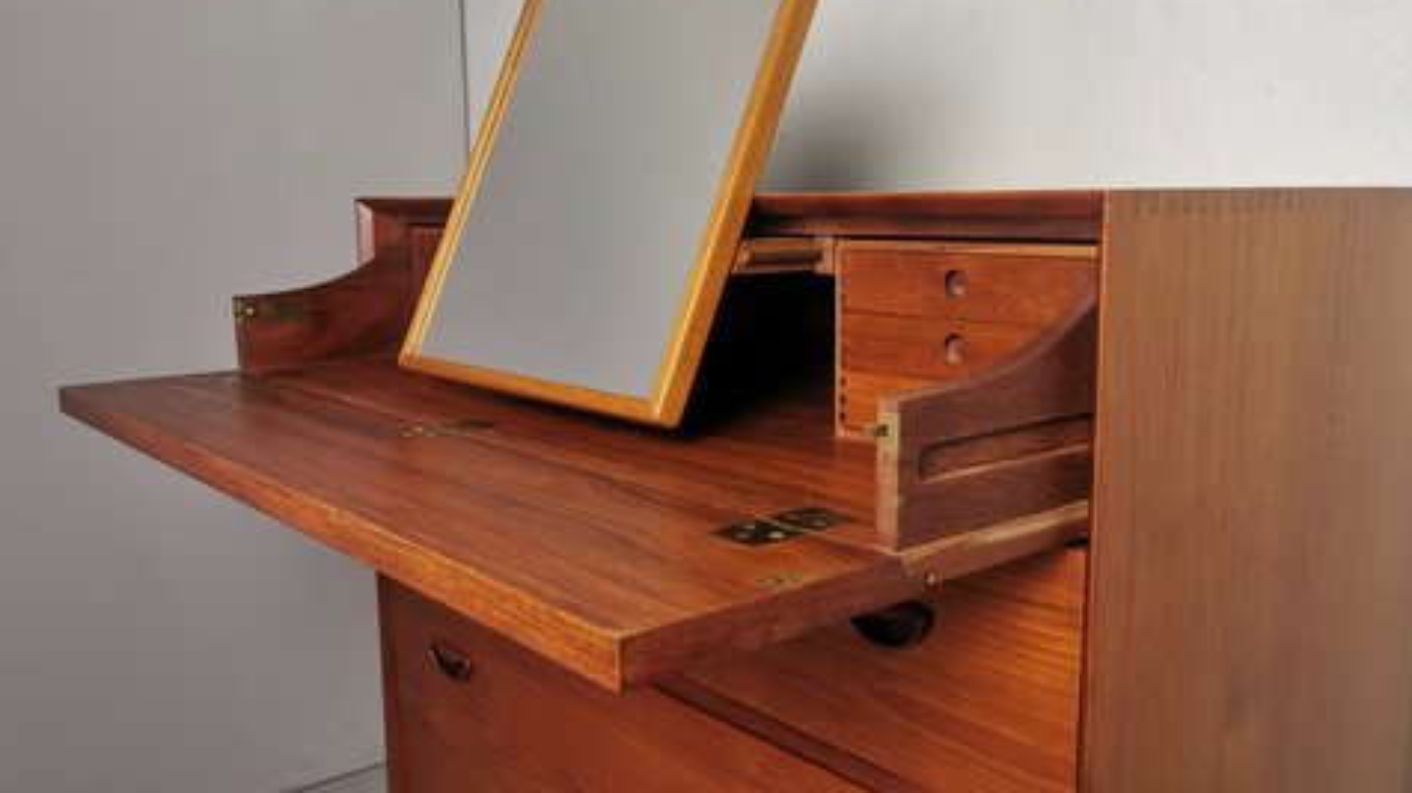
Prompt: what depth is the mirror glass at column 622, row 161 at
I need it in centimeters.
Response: 178 centimeters.

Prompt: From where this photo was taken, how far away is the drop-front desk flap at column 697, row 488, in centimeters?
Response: 146 centimeters.

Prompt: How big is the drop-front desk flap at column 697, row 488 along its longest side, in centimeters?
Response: 75 centimeters.

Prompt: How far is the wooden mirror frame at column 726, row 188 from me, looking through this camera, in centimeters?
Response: 164 centimeters.

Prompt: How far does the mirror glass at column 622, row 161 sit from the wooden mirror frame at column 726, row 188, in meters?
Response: 0.17 meters.

